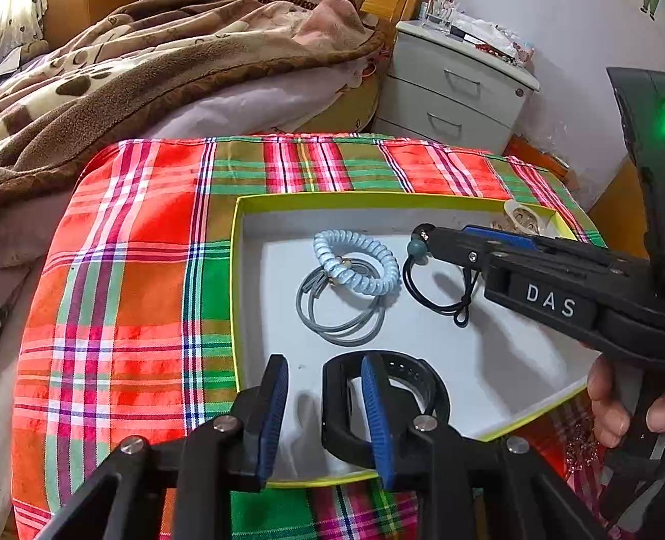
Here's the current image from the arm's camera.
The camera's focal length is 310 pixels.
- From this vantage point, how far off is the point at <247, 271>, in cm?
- 17.3 cm
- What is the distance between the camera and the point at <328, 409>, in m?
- 0.115 m
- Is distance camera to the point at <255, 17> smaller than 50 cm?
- No
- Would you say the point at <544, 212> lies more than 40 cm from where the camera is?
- No
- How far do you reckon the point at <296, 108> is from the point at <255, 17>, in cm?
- 52.7 cm
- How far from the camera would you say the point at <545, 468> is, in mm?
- 53 mm
